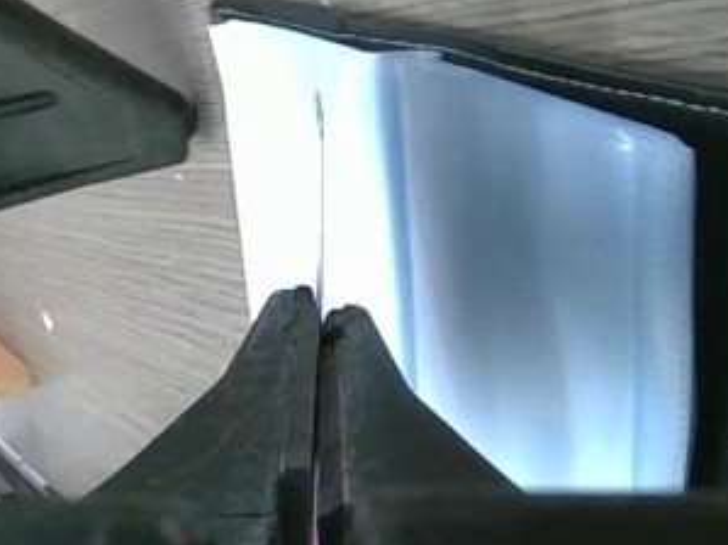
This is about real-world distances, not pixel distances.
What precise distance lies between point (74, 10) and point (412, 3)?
0.190 meters

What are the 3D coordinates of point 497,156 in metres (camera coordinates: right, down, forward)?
(0.021, -0.018, 0.163)

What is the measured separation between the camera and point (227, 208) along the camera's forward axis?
0.281 metres

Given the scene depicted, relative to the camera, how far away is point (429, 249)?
0.609 ft

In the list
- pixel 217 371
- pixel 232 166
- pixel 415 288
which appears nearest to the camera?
pixel 415 288

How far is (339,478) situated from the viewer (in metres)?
0.084

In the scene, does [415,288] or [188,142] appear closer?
[415,288]

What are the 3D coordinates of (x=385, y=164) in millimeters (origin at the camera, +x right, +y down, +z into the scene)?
(4, -20, 189)

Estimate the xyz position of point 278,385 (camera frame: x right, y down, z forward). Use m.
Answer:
(-0.009, 0.011, 0.107)

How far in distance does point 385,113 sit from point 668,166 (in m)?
0.064

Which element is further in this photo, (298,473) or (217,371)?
(217,371)

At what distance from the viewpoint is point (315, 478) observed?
0.279 ft

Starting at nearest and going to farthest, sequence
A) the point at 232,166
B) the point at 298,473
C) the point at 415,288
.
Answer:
1. the point at 298,473
2. the point at 415,288
3. the point at 232,166

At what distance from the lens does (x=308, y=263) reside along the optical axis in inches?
9.17

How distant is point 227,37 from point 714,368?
0.451 feet

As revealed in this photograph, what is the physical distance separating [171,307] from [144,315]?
27mm

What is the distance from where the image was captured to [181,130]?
26.6 centimetres

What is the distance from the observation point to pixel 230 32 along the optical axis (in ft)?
0.768

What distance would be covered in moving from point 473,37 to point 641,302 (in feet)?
0.193

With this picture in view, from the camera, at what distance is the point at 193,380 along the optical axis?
336 millimetres

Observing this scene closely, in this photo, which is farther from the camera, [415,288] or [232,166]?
[232,166]

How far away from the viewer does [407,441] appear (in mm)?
93
